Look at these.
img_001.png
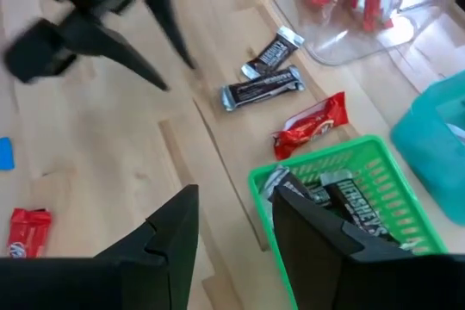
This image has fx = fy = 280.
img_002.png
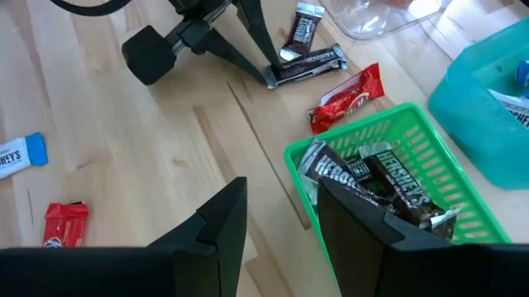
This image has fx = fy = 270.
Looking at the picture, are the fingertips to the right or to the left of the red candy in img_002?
left
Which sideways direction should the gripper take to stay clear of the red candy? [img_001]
left
